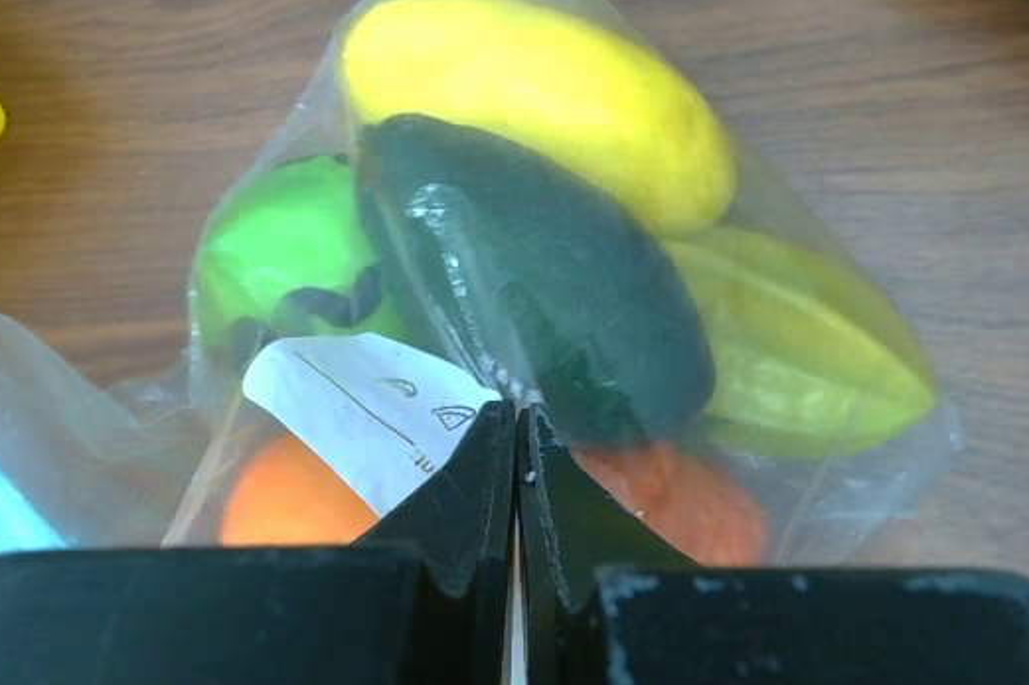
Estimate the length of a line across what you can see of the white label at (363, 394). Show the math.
Actual size ≈ 2.7 cm
Opposite edges: (314, 451), (405, 348)
Apparent size = sqrt((405 - 314)^2 + (451 - 348)^2) = 137 px
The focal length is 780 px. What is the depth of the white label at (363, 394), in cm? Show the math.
Depth = focal length * actual size / apparent size = 780 * 2.7 / 137 = 15.4 cm
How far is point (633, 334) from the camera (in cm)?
15.4
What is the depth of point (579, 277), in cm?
15.5
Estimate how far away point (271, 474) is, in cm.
15.9
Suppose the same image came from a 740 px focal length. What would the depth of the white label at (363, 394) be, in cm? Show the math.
Depth = focal length * actual size / apparent size = 740 * 2.7 / 137 = 14.6 cm
